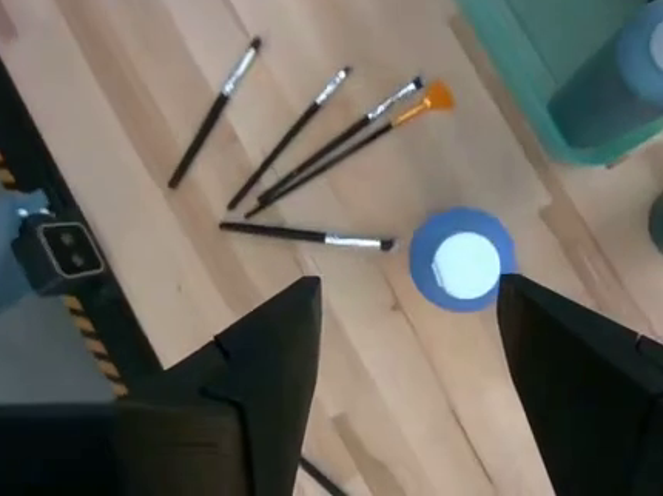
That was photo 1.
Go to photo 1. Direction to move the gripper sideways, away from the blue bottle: left.
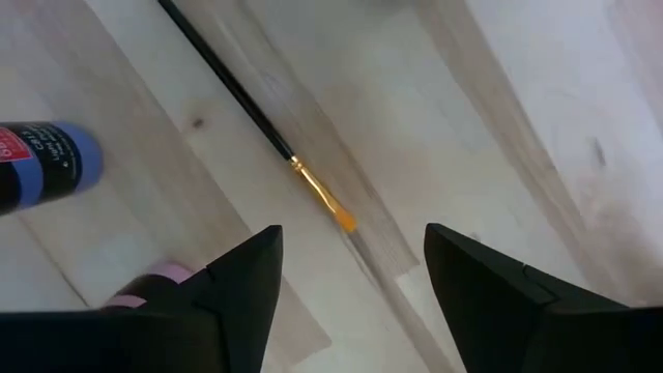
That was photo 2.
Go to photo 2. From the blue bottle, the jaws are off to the right as seen in the photo.
